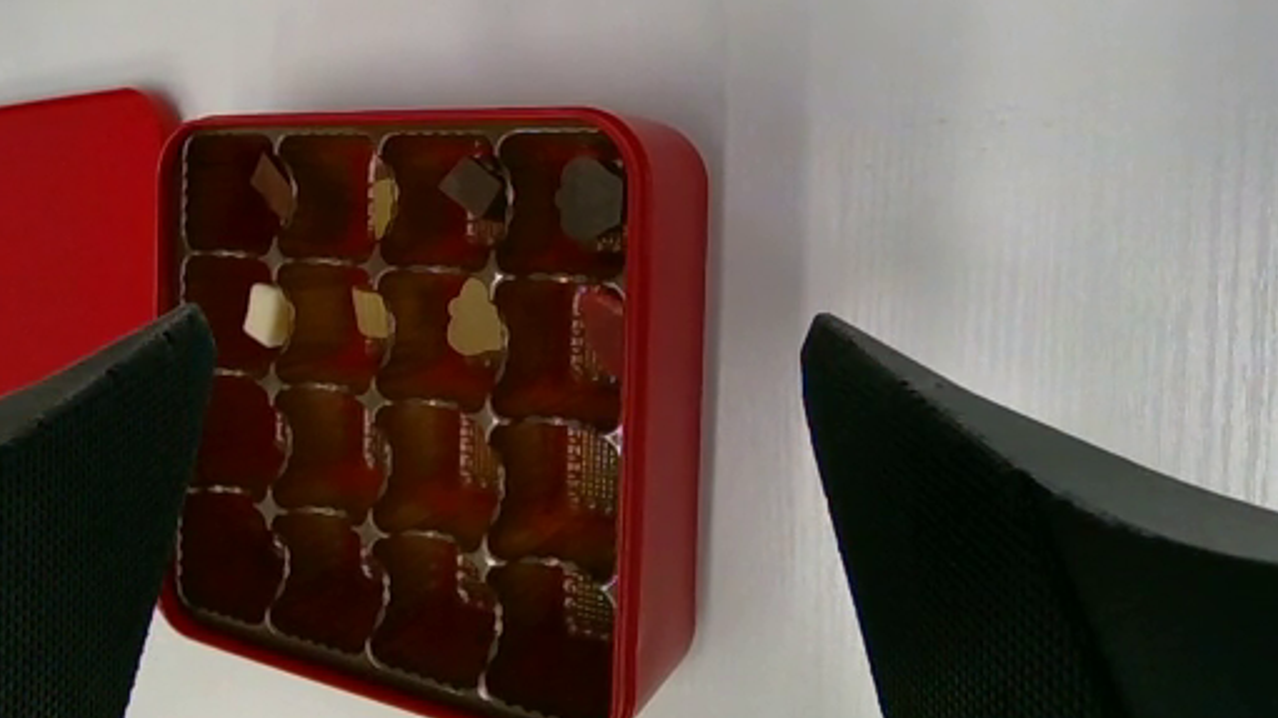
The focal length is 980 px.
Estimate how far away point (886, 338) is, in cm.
28.7
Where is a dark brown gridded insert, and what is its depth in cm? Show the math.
Location: (403, 516)
Opposite edges: (403, 128), (403, 691)
Span in the image = 691 − 128 = 563 px
Physical span ≈ 17.6 cm
Distance from the camera = focal length × physical span ÷ span in the image = 980 × 17.6 ÷ 563 = 30.6 cm
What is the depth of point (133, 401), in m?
0.12
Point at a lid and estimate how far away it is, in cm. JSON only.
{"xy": [36, 191], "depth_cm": 46.6}
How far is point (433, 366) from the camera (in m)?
0.33
